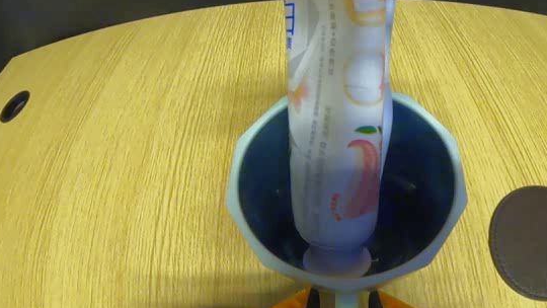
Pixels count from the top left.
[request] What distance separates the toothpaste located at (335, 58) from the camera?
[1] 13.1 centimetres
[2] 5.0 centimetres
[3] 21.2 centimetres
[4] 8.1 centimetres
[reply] [4] 8.1 centimetres
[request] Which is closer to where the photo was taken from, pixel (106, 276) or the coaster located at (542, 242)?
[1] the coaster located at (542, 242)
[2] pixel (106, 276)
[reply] [1] the coaster located at (542, 242)
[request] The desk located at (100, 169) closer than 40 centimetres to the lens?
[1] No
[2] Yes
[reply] [2] Yes
